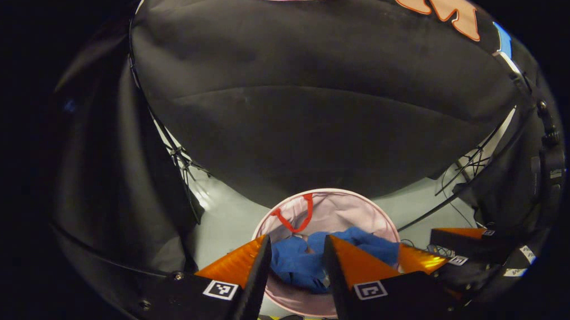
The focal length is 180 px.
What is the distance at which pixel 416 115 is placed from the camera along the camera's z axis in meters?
0.439

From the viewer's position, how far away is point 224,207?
2.774ft

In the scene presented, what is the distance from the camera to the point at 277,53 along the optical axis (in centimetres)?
34.4

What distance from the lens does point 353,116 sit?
469 millimetres

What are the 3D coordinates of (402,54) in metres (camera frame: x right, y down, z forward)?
(0.280, -0.306, 0.298)

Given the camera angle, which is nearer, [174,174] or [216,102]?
[216,102]

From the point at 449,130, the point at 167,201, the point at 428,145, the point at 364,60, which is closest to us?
the point at 364,60

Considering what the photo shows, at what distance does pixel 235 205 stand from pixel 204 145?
0.428 meters

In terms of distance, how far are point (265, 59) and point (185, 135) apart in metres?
0.381

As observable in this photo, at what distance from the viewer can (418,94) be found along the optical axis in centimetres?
38.0

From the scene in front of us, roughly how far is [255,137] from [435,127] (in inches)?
24.16

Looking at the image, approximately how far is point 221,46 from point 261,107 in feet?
0.719

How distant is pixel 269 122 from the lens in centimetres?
49.8

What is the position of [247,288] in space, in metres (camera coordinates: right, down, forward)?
(-0.022, 0.079, 0.071)

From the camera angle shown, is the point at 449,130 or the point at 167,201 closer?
the point at 449,130

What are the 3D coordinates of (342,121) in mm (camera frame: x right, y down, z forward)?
(165, -129, 487)

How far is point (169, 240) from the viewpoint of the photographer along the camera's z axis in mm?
574

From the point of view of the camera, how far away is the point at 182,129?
0.519 metres

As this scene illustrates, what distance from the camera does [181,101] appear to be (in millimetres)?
438

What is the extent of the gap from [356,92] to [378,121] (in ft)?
0.437

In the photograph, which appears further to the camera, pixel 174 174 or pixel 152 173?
pixel 174 174

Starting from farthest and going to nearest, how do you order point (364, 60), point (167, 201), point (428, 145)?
point (167, 201) → point (428, 145) → point (364, 60)

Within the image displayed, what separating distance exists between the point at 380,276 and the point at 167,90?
1.993 feet
